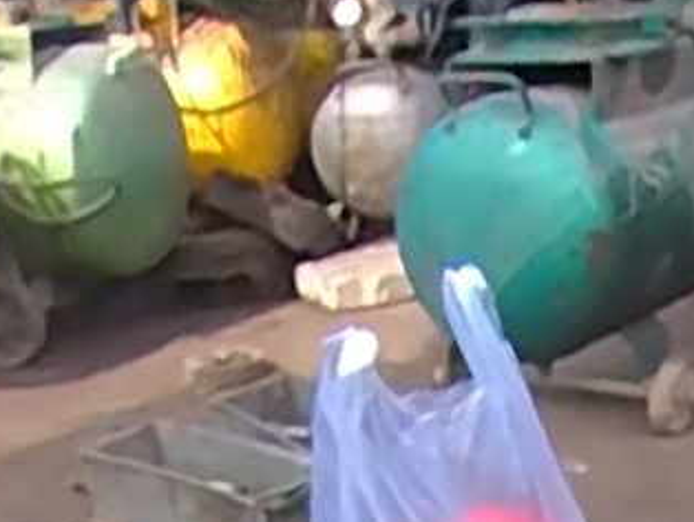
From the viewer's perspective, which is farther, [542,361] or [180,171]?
[180,171]

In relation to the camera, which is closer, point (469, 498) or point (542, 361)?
point (469, 498)

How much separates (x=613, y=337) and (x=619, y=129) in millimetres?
261

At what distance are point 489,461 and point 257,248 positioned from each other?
1193 mm

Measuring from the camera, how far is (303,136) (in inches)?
100.76

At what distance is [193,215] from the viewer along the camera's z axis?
7.946 feet

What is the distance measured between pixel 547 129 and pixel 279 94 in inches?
38.47

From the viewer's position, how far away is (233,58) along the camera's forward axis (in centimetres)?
245.0

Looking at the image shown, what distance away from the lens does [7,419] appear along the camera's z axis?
2.122 m

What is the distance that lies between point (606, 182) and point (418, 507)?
1.431 feet

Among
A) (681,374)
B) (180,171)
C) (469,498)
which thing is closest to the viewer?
(469,498)

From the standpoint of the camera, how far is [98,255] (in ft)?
7.637

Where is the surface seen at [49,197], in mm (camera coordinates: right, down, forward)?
(-431, -91, 2150)

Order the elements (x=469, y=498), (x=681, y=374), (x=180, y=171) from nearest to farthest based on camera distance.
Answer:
(x=469, y=498), (x=681, y=374), (x=180, y=171)

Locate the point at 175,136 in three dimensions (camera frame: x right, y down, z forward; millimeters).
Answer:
(-270, -196, 2341)

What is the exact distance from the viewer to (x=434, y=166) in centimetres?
162.8

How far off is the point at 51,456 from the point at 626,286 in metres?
0.713

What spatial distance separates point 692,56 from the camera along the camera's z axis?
168.6 centimetres

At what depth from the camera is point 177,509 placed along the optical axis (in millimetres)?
1486

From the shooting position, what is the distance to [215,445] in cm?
160.8

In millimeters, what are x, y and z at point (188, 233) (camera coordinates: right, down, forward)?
(-259, -45, 2421)

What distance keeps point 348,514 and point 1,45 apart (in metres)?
1.197

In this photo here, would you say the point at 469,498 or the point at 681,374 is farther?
the point at 681,374
